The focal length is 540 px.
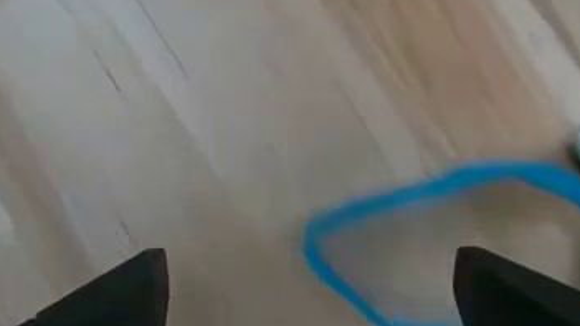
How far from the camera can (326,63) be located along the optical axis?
0.428 feet

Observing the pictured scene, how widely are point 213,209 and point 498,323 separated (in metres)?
0.07

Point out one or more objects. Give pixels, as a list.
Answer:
- blue band (463, 179)

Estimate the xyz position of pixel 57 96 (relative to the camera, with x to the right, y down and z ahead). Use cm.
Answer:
(-5.5, -1.6, 12.5)

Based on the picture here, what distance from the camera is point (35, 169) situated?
0.12m

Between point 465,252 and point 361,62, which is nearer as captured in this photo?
point 465,252

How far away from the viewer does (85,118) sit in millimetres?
125

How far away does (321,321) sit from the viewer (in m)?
0.12

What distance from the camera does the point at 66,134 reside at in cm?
12.4

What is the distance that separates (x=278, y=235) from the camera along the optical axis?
125 millimetres

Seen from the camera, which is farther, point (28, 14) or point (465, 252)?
point (28, 14)

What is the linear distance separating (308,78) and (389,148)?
26 mm

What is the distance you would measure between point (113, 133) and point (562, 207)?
109 millimetres

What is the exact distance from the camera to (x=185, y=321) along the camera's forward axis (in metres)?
0.12

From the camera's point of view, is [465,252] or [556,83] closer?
[465,252]

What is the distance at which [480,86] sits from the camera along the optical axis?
0.13 m

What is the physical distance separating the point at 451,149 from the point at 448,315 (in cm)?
3.9

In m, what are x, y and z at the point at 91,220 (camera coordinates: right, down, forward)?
(-0.046, 0.013, 0.122)
